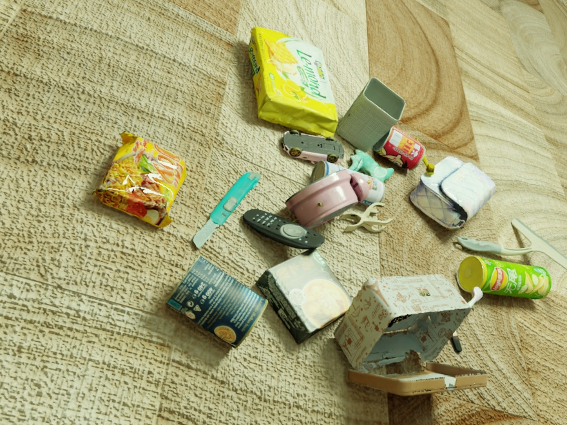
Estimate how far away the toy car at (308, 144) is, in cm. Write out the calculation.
Edges: (281, 141), (344, 154)
Real size across the view ≈ 12.1 cm
Size in the image = sqrt((344 - 281)^2 + (154 - 141)^2) = 64 px
Focal length ≈ 590 px
Distance = focal length * real size / size in the image = 590 * 12.1 / 64 = 111.5 cm
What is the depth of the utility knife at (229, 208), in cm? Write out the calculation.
Edges: (255, 172), (194, 244)
Real size across the view ≈ 14.7 cm
Size in the image = sqrt((255 - 194)^2 + (244 - 172)^2) = 94 px
Distance = focal length * real size / size in the image = 590 * 14.7 / 94 = 92.3 cm
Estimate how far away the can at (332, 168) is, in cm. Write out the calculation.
Edges: (313, 167), (383, 196)
Real size across the view ≈ 13.9 cm
Size in the image = sqrt((383 - 313)^2 + (196 - 167)^2) = 76 px
Distance = focal length * real size / size in the image = 590 * 13.9 / 76 = 107.9 cm
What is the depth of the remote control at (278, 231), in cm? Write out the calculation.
Edges: (243, 215), (320, 245)
Real size across the view ≈ 13.0 cm
Size in the image = sqrt((320 - 243)^2 + (245 - 215)^2) = 83 px
Distance = focal length * real size / size in the image = 590 * 13.0 / 83 = 92.4 cm
